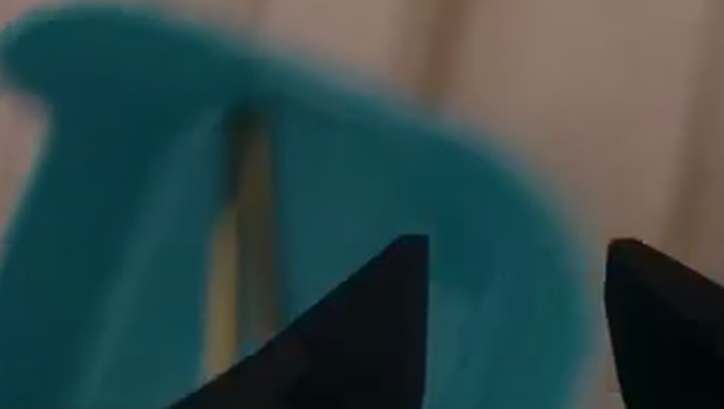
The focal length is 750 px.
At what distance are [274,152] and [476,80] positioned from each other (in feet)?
0.216

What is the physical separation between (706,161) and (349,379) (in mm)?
177

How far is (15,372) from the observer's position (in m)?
0.230

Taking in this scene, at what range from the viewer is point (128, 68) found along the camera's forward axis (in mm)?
197

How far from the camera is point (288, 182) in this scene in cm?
23.6

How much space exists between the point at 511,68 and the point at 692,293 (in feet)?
0.483

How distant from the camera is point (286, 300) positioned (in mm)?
239

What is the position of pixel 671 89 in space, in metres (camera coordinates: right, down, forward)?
(0.091, -0.034, 0.210)

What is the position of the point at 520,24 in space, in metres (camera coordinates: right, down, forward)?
(0.048, -0.054, 0.218)

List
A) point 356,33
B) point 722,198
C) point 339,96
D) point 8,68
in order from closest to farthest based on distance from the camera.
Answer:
point 339,96 < point 8,68 < point 722,198 < point 356,33

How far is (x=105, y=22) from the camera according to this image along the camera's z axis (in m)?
0.170

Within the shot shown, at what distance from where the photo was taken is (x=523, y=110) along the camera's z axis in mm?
220

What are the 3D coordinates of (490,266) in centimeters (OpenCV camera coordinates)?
(3.8, 1.8, 22.1)

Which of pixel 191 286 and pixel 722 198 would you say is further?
pixel 191 286

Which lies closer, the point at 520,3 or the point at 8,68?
the point at 8,68

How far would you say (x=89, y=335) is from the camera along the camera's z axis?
0.820 ft

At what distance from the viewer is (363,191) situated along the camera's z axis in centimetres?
23.1

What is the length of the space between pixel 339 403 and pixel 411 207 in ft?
0.545

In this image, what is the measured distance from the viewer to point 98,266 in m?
0.243

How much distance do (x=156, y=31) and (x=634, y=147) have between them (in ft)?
0.441

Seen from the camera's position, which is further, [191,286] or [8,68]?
[191,286]

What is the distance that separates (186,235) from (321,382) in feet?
0.606

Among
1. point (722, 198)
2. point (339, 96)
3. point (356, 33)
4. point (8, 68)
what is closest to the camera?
point (339, 96)
